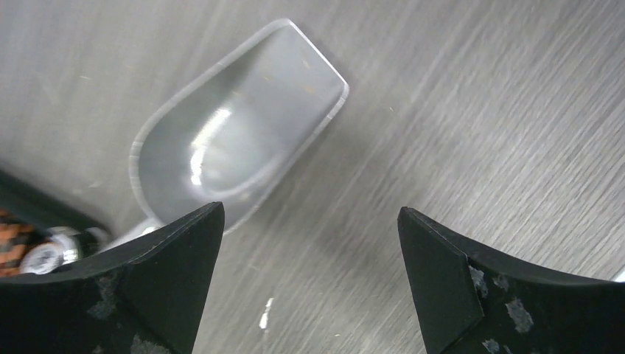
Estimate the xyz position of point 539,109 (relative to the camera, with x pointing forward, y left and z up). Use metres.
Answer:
(0.181, -0.130, 0.039)

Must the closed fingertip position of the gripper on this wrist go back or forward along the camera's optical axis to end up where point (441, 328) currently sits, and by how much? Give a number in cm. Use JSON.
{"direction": "back", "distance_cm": 4.8}

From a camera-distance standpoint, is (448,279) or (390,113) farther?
(390,113)

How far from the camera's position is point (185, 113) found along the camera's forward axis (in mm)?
227

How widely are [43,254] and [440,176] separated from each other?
0.28 m

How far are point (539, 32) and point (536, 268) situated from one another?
16.0cm

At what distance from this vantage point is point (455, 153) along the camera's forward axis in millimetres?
194

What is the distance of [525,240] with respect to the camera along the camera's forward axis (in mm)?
192

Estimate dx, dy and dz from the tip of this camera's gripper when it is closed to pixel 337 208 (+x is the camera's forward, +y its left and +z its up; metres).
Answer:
(0.064, -0.019, -0.003)

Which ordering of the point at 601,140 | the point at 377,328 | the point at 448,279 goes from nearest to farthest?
1. the point at 448,279
2. the point at 601,140
3. the point at 377,328

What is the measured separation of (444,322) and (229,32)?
20.7cm

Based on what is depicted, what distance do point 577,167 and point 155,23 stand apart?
11.27 inches

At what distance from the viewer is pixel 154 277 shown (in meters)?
0.09

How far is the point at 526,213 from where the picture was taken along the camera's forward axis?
0.623 ft

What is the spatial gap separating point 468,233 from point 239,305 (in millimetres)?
169

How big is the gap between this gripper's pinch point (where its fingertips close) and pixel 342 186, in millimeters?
66

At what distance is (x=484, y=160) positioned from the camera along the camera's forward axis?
191 mm

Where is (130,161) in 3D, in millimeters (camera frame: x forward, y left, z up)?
(241, 140, 12)

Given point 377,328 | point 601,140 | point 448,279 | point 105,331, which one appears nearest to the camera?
point 105,331

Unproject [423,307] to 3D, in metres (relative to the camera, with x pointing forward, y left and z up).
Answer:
(0.117, -0.040, -0.048)

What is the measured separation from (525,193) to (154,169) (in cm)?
24.7

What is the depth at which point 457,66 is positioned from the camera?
188 mm

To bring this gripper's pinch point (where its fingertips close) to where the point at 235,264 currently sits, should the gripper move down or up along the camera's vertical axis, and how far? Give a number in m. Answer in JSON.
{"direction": "down", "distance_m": 0.047}

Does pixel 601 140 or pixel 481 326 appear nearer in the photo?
pixel 481 326

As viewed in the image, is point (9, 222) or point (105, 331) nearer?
point (105, 331)

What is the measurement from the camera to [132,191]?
0.24 meters

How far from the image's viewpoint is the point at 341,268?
0.715ft
